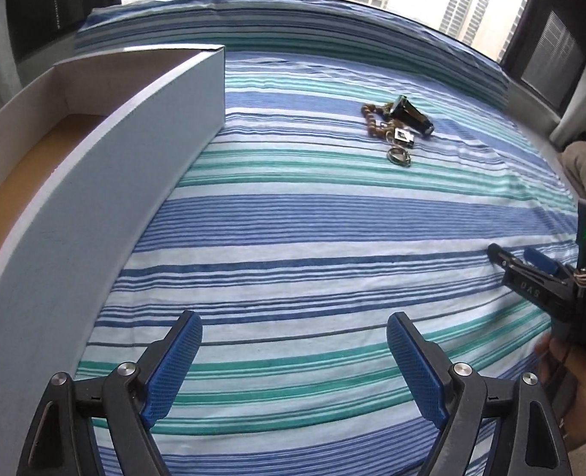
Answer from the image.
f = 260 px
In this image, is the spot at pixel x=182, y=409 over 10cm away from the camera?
Yes
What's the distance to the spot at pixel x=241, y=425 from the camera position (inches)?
5.2in
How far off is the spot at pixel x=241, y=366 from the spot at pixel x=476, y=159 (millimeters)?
440mm
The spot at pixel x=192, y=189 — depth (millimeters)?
228mm
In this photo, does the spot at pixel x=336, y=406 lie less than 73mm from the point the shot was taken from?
No
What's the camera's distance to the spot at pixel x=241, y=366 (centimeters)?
15.4cm
